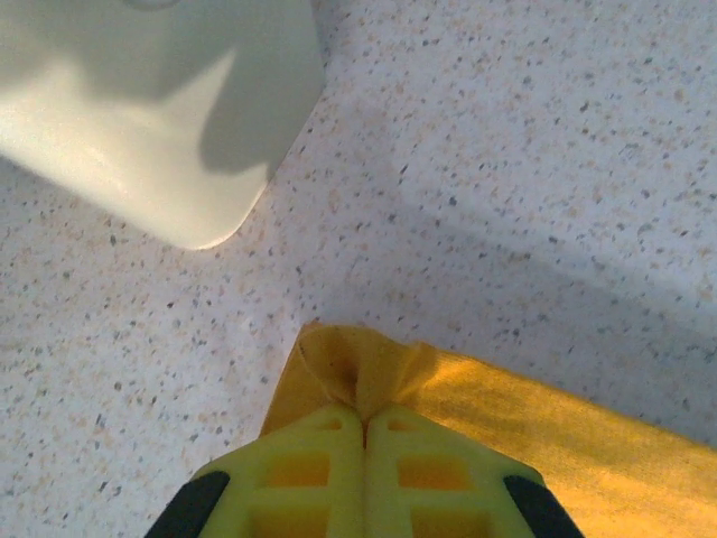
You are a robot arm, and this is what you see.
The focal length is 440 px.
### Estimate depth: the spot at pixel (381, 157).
19.9cm

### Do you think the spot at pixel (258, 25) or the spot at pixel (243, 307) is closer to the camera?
the spot at pixel (258, 25)

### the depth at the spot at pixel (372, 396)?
8.9cm

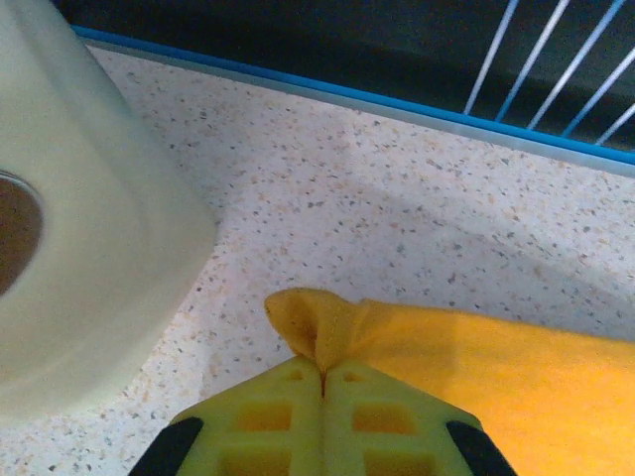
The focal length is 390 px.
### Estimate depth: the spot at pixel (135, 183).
12.5cm

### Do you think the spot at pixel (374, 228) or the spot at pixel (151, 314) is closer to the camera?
the spot at pixel (151, 314)

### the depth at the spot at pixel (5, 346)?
10.6cm

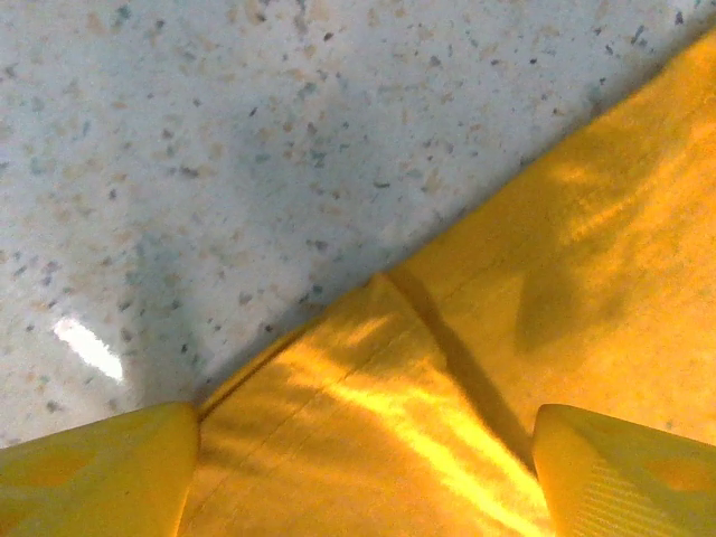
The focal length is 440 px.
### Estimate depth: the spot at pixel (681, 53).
9.0cm

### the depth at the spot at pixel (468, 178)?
9.4cm

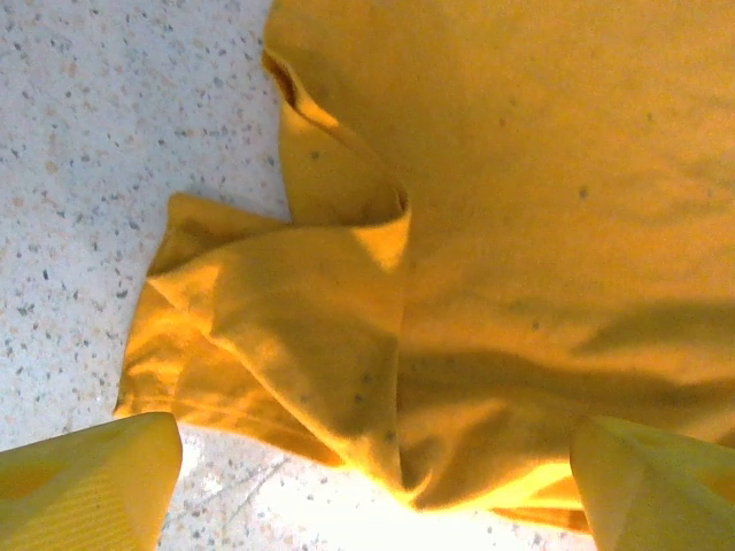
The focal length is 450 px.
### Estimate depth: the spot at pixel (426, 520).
17.2cm

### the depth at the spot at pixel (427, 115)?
16.5cm

